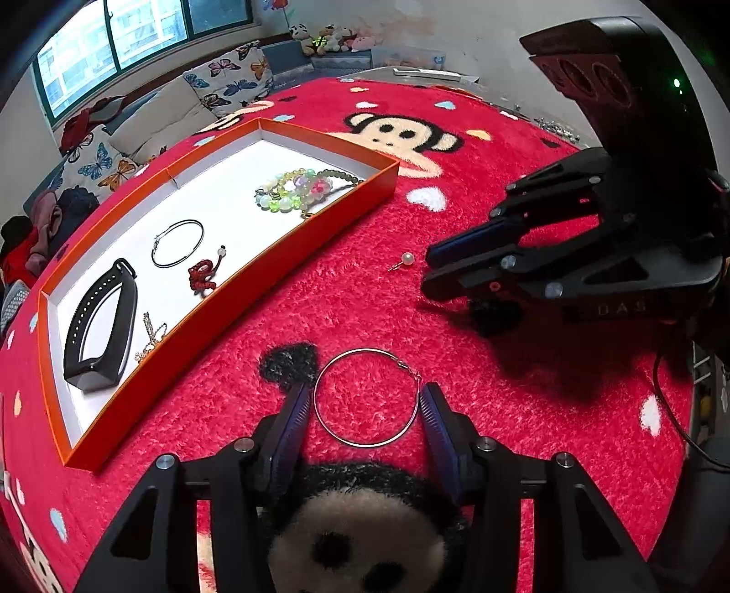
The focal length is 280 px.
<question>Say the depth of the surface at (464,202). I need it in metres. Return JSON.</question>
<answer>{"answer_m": 0.201}</answer>
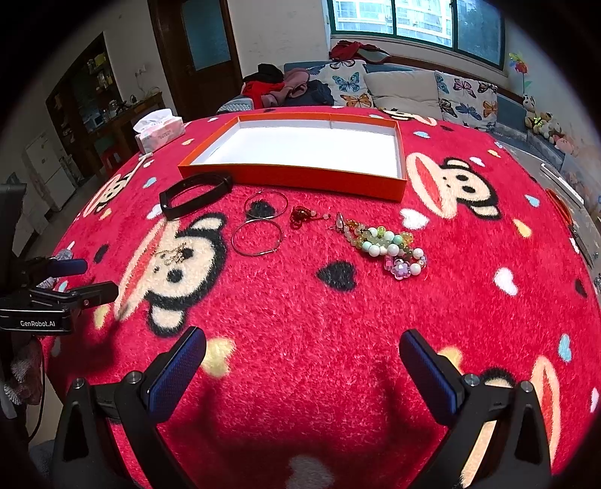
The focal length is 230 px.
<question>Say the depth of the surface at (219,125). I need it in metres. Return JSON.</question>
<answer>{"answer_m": 0.465}</answer>
